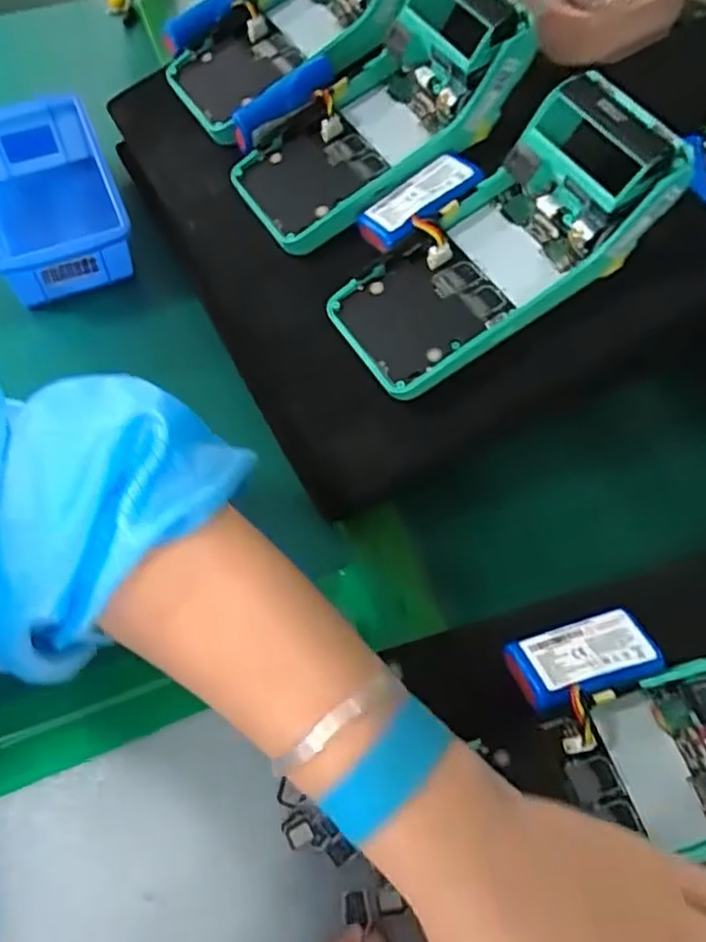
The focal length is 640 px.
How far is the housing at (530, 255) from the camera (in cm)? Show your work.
Endpoints: (375, 380), (657, 118)
Real size ≈ 20.4 cm
Size in pixels = √((657 - 375)² + (380 - 118)²) = 385 px
Depth = focal length × real size / size in pixels = 640 × 20.4 / 385 = 33.9 cm
